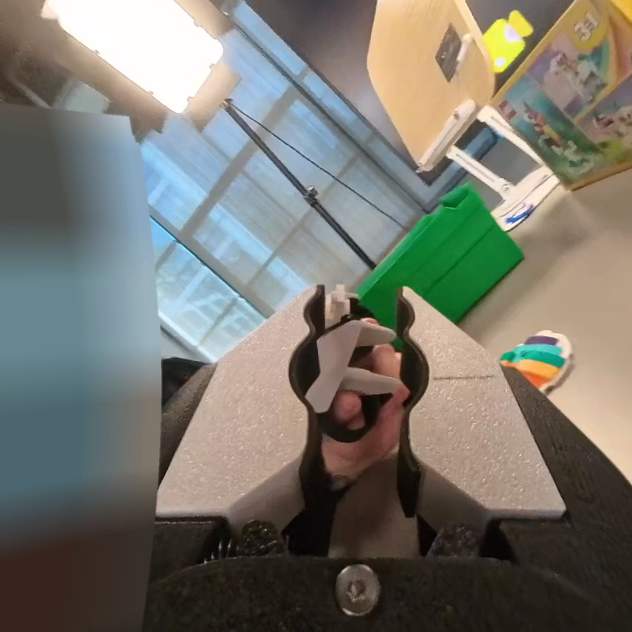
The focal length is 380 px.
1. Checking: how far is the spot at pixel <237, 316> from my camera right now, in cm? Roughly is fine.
around 338 cm
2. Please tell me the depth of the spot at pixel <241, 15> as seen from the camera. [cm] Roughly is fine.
around 284 cm
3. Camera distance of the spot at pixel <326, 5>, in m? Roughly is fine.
around 1.42 m
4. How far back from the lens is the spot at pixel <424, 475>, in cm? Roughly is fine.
around 7 cm
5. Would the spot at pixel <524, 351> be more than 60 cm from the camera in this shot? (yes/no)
no
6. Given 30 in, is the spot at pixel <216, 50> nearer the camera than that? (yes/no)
no
